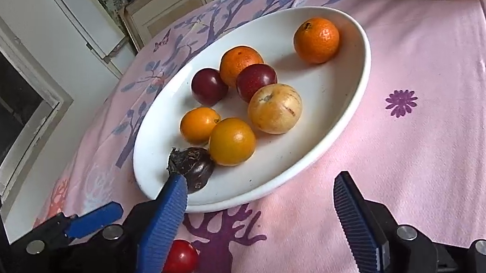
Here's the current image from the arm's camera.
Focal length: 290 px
The white plate located at (329, 88) has a depth from the camera of 0.24 m.
The estimated width of the small orange located at (317, 36) is 0.04 m.
Going straight from the white plate located at (329, 88) to the small orange located at (317, 36) covers 0.05 m.
